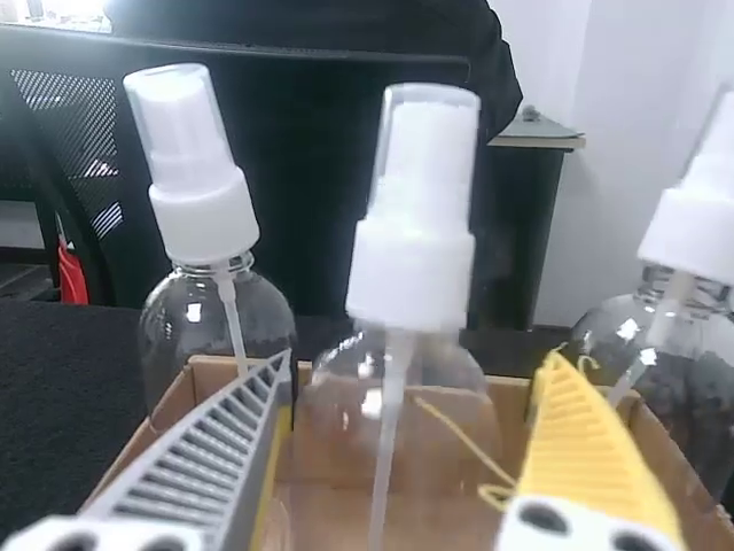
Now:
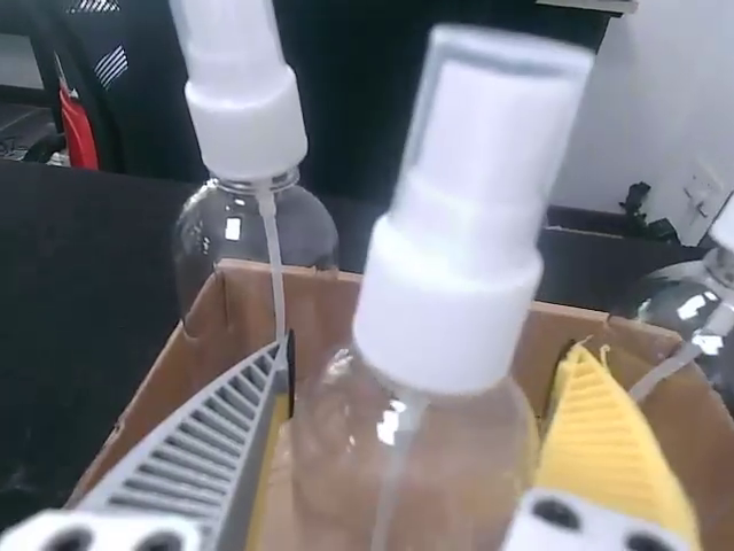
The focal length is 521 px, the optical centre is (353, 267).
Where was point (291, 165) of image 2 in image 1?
[245, 249]
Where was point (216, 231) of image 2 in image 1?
[178, 315]
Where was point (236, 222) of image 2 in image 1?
[197, 306]
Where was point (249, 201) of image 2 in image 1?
[208, 283]
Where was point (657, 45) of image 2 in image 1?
[613, 174]
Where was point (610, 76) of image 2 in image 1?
[575, 204]
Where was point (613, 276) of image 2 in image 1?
hidden
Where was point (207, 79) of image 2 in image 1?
[167, 179]
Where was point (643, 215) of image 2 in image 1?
hidden
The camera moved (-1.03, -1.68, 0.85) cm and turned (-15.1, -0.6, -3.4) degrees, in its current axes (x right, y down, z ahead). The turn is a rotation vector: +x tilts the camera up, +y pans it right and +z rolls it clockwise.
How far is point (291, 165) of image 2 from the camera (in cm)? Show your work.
Same point in image 1: (245, 249)
Lens distortion: small
Without the rotation = (245, 249) rotated by (15.1, 0.6, 3.4) degrees = (251, 101)
Shift in y = 101 - 165 = -64 px
Pixels from centre = 101 - 267 = -166 px
Depth = (focal length * move down - pixels from centre * move ahead) / shift = (521 * (-1.68) - (-166) * 0.85) / (-64) = (-875.28 - (-141.1)) / (-64) = -734.18 / (-64) = 11.5 cm
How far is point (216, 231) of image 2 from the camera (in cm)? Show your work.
Same point in image 1: (178, 315)
Lens distortion: small
Without the rotation = (178, 315) rotated by (15.1, 0.6, 3.4) degrees = (183, 166)
Shift in y = 166 - 231 = -65 px
Pixels from centre = 166 - 267 = -101 px
Depth = (focal length * move down - pixels from centre * move ahead) / shift = (521 * (-1.68) - (-101) * 0.85) / (-65) = (-875.28 - (-85.85)) / (-65) = -789.43 / (-65) = 12.1 cm
